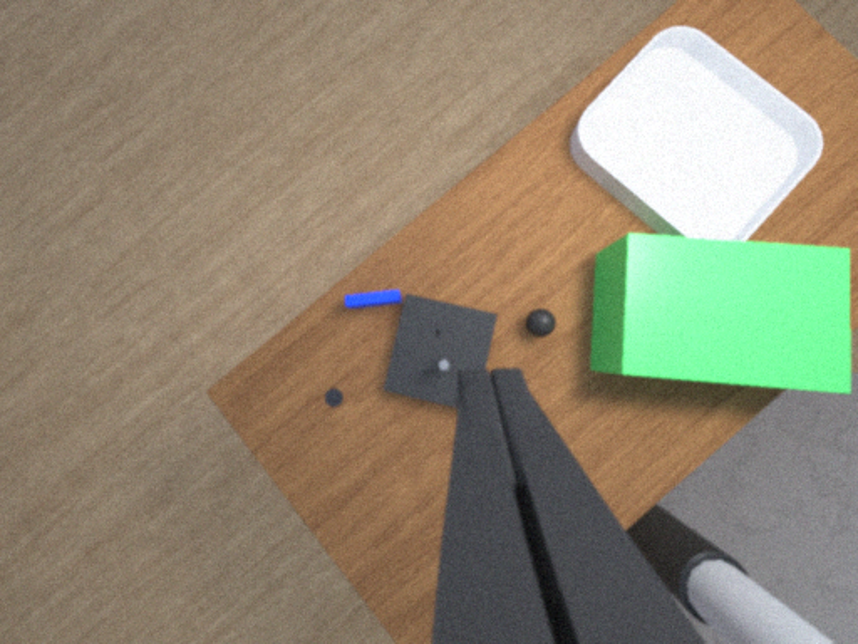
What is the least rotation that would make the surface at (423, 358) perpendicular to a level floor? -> approx. 90°
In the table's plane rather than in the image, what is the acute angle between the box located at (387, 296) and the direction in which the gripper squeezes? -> approx. 4°
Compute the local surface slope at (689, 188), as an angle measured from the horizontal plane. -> approx. 0°
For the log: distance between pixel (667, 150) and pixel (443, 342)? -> approx. 17 in
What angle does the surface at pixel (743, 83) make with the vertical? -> approx. 1°
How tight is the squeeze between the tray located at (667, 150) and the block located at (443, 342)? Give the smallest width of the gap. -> approx. 10 in
